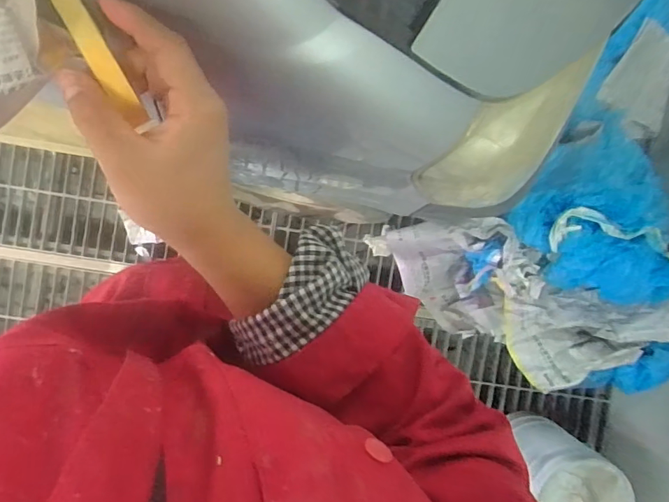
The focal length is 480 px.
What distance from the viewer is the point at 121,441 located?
212 millimetres

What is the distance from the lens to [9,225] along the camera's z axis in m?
1.34

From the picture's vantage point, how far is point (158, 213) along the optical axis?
290 mm

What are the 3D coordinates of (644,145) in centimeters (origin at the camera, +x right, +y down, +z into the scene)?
(93.8, -32.4, 157.7)

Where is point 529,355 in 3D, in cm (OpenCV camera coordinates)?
(53.1, 28.8, 139.8)

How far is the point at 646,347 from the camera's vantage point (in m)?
1.33

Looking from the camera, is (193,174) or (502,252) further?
(502,252)

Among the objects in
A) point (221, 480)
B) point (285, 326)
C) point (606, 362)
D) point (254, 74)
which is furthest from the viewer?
point (606, 362)

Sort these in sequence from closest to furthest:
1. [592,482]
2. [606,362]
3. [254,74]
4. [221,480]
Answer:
[221,480]
[254,74]
[592,482]
[606,362]

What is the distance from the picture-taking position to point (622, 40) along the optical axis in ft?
4.90

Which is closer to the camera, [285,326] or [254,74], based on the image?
[285,326]

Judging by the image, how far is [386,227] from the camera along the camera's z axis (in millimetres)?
1459

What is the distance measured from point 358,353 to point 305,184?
0.48 m

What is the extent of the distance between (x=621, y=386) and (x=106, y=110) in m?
1.53

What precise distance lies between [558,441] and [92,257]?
1391 millimetres

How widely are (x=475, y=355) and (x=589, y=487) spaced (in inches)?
16.92

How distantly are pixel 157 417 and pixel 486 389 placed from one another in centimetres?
137.8

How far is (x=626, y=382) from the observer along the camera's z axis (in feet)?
4.56

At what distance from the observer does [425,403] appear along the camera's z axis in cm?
34.8

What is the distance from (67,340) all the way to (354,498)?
0.709 feet

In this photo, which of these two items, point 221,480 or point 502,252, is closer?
point 221,480

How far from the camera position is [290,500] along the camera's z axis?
0.713ft

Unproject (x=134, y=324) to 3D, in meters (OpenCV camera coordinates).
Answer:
(-0.149, 0.054, 0.346)
